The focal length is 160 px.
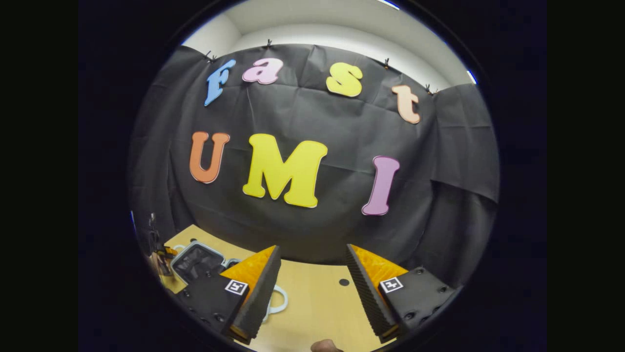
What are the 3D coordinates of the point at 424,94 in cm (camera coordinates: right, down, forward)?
(69.6, -67.3, 62.4)

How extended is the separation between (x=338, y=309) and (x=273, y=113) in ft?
3.371

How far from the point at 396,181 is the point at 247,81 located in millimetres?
974

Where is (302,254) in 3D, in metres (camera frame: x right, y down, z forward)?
(-0.047, 0.402, 0.830)

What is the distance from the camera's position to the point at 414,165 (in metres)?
0.726

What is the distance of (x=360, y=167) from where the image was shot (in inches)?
28.04

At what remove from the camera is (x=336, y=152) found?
701 mm

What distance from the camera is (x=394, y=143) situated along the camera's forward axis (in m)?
0.687

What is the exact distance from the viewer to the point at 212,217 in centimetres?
78.3

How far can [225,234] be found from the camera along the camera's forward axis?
31.87 inches

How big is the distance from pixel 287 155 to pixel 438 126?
3.045 ft

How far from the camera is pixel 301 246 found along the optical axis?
0.812 m

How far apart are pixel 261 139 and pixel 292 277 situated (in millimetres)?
760

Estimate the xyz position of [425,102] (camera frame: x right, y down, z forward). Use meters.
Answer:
(0.684, -0.596, 0.639)

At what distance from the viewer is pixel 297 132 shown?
26.85 inches

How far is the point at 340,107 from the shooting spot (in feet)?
2.161

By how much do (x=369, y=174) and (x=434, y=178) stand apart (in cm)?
45.4

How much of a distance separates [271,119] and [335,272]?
0.934 meters
